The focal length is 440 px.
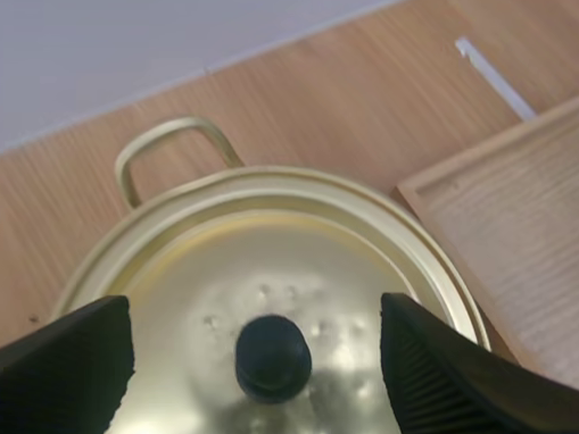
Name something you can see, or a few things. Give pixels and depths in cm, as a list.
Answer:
- thin loop handle (164,141): 29.3 cm

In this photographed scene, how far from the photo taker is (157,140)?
0.293 metres

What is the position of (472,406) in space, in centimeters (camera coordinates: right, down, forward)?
(2.7, 2.8, 6.6)

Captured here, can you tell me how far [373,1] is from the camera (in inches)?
13.35

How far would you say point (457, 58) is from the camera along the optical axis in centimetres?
32.8

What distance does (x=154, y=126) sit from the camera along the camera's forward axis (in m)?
0.298

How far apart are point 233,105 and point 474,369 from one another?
0.871 feet

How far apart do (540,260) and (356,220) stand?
0.442 ft

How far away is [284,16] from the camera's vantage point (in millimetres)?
306

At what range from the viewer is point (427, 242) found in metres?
0.191

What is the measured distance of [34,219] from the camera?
0.271 m

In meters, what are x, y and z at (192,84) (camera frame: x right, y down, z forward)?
(-0.069, -0.095, 0.314)

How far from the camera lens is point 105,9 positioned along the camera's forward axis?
0.772ft

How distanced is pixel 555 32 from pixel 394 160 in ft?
0.620

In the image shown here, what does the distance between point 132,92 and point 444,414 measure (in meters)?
0.286

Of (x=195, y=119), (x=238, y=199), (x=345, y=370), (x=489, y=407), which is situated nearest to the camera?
(x=489, y=407)

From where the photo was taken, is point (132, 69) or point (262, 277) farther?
point (132, 69)

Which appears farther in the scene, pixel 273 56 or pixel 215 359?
pixel 273 56
